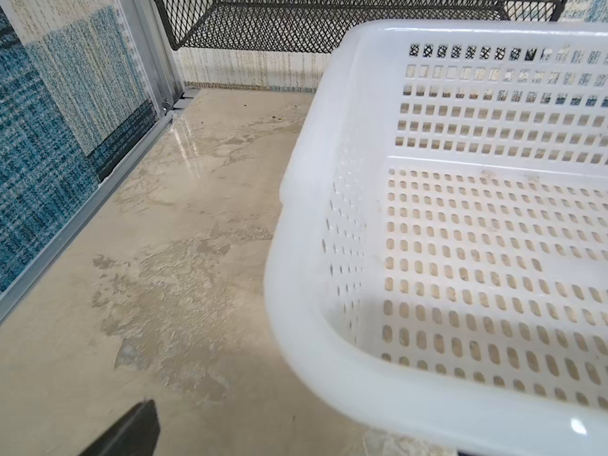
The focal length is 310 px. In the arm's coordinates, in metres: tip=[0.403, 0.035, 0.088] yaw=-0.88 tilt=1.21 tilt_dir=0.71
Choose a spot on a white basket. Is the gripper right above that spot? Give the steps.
White basket: at (521, 236)
Spot straight below the gripper: (309, 439)
Gap right in the image ≈ 0.152 m
Gap up in the image ≈ 0.110 m
Image right, in the arm's axes = (cos(yaw), sin(yaw)) = (cos(-0.88), sin(-0.88)) = (0.637, -0.771)
Image up, in the arm's axes = (-sin(yaw), cos(yaw)) = (0.771, 0.637)
Move = gap right × image right + gap up × image up = 0.152 × (0.637, -0.771) + 0.110 × (0.771, 0.637) = (0.182, -0.047) m
New position = tip + move = (0.403, 0.035) + (0.182, -0.047) = (0.585, -0.012) m
Distance to move = √(0.182² + (-0.047)²) = 0.188 m
Lined up (within 0.02 m)? 0.188 ≥ 0.02, so no
